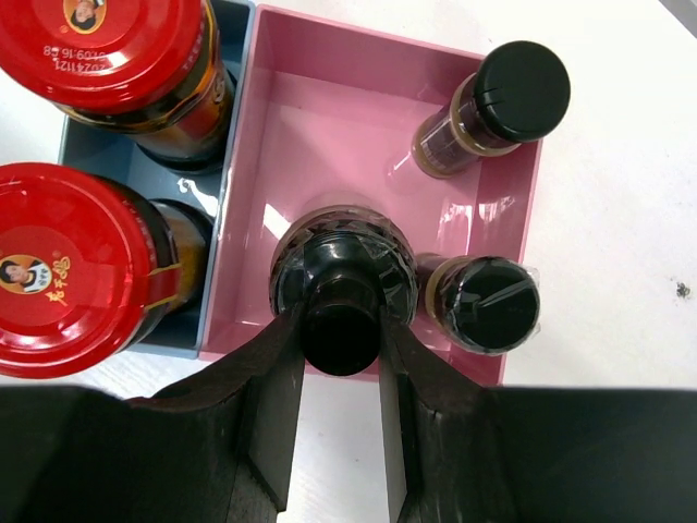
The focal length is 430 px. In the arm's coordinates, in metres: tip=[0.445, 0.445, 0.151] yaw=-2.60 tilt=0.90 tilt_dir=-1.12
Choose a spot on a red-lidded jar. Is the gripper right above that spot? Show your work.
Red-lidded jar: at (90, 271)
Spot straight below the gripper: (341, 313)
Gap right in the picture ~ -0.076 m
Gap up in the picture ~ 0.013 m
Picture right, in the arm's axes = (cos(yaw), sin(yaw)) = (cos(-2.60), sin(-2.60)) = (-0.857, -0.516)
Picture up, in the arm's axes = (-sin(yaw), cos(yaw)) = (0.516, -0.857)
Move = gap right * picture right + gap up * picture up = -0.076 * (-0.857, -0.516) + 0.013 * (0.516, -0.857) = (0.072, 0.028) m
Goal = tip + move = (0.445, 0.445) + (0.072, 0.028) = (0.517, 0.473) m
Length of the move = sqrt(0.072**2 + 0.028**2) = 0.077 m
Lined up (within 0.02 m)? 0.077 >= 0.02, so no
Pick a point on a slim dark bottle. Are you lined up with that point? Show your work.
Slim dark bottle: at (514, 100)
Spot straight below the gripper: (341, 313)
Gap right in the picture ~ 0.070 m
Gap up in the picture ~ 0.084 m
Picture right, in the arm's axes = (cos(yaw), sin(yaw)) = (cos(-2.60), sin(-2.60)) = (-0.857, -0.516)
Picture up, in the arm's axes = (-sin(yaw), cos(yaw)) = (0.516, -0.857)
Move = gap right * picture right + gap up * picture up = 0.070 * (-0.857, -0.516) + 0.084 * (0.516, -0.857) = (-0.017, -0.108) m
Goal = tip + move = (0.445, 0.445) + (-0.017, -0.108) = (0.428, 0.337) m
Length of the move = sqrt((-0.017)**2 + (-0.108)**2) = 0.109 m
Lined up (within 0.02 m)? 0.109 >= 0.02, so no
